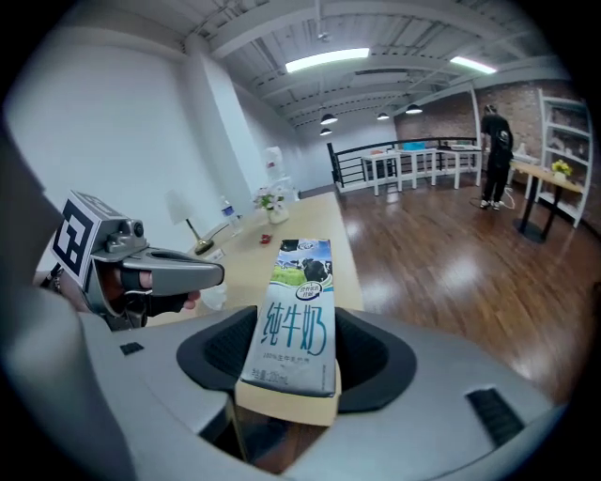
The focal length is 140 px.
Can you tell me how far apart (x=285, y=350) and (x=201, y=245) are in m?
0.858

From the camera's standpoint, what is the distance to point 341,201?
2870mm

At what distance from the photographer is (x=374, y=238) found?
153.0 centimetres

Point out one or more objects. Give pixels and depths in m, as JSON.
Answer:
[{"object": "tall blue-and-white milk carton", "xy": [298, 311], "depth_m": 0.094}]

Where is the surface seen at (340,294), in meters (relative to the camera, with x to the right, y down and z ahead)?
(0.087, 0.112, 0.270)

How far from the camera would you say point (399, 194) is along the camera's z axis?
2242mm

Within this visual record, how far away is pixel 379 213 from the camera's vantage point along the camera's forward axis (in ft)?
6.370

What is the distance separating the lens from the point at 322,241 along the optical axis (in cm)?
13.4

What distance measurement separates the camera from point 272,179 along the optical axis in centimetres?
192.8

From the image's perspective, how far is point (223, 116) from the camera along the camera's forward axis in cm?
96.9

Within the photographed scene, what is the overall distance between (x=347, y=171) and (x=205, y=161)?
10.947ft

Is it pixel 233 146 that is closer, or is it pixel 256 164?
pixel 233 146

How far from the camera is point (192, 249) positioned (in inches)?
33.49

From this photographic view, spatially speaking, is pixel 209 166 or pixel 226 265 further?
pixel 209 166

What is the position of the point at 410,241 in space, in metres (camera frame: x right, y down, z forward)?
(1.195, 0.026, 1.255)

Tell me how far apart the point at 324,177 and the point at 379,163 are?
264.4 centimetres

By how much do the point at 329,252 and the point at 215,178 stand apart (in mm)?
1486

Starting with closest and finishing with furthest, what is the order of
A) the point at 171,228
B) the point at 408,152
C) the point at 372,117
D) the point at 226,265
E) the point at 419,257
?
1. the point at 226,265
2. the point at 171,228
3. the point at 419,257
4. the point at 408,152
5. the point at 372,117
